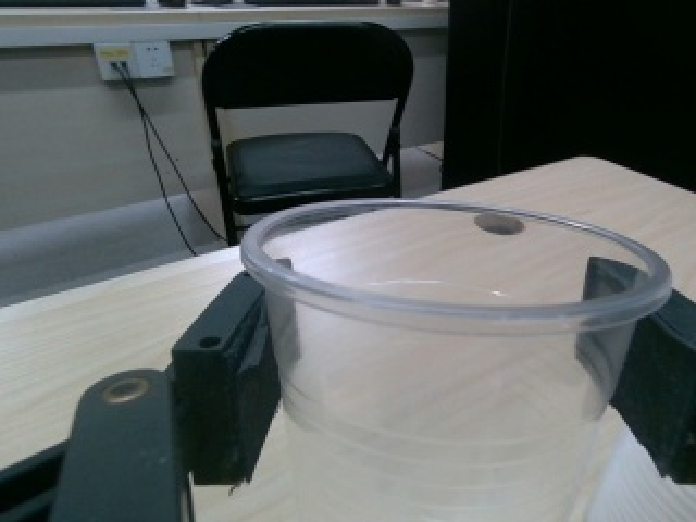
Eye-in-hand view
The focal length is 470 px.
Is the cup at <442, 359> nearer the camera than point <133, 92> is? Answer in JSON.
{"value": true}

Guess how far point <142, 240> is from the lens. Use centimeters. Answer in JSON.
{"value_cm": 147.3}

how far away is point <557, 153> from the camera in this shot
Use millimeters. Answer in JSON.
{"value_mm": 1257}

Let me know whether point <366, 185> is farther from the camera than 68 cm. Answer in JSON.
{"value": true}

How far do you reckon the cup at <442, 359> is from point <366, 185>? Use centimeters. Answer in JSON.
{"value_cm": 106.7}

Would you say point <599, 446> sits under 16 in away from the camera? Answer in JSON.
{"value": true}

